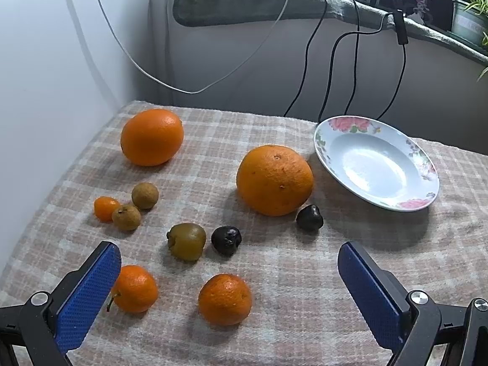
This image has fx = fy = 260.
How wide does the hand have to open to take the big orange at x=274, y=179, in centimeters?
7.2 cm

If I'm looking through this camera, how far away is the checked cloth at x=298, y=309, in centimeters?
17.6 cm

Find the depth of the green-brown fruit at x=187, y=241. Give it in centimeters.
20.0 cm

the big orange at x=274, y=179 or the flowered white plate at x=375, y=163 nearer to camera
The big orange

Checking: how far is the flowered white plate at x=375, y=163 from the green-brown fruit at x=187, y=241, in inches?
10.3 in

